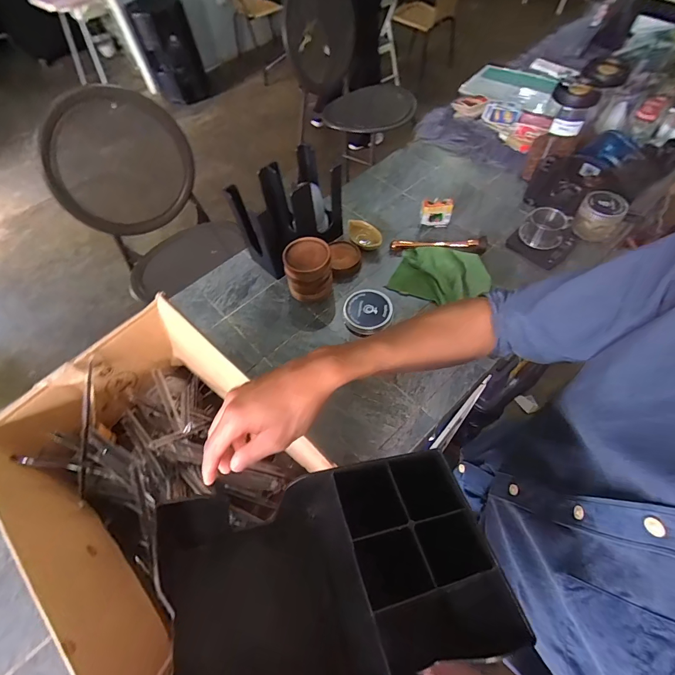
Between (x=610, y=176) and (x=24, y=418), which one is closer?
(x=24, y=418)

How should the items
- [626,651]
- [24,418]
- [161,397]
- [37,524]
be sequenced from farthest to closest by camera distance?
[161,397] → [24,418] → [37,524] → [626,651]

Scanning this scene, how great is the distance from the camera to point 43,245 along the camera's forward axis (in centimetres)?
226.5

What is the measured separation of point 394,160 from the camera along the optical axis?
3.450 feet

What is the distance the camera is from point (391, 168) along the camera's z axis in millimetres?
1042

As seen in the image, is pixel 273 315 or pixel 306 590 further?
pixel 273 315

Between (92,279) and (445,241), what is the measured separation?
208.8 cm

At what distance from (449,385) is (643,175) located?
75.9 centimetres

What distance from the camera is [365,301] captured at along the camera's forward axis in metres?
0.667

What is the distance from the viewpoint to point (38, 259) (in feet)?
7.373

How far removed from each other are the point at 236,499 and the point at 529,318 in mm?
466

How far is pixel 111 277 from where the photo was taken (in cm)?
216.0

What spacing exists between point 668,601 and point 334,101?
1958mm

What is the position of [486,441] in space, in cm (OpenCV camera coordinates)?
(22.9, 16.0, 55.9)

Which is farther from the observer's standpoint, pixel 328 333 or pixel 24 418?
pixel 328 333

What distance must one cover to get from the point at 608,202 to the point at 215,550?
1005 mm

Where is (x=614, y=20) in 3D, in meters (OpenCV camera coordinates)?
(0.983, -1.127, 1.298)

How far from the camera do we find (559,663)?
29.8 cm

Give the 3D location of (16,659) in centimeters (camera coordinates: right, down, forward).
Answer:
(-46.8, 46.9, 53.2)

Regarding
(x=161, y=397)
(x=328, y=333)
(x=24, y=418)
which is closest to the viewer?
(x=24, y=418)

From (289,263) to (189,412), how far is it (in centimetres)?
34.9

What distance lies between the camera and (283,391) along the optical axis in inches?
13.50

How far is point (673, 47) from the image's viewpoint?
3.238 ft
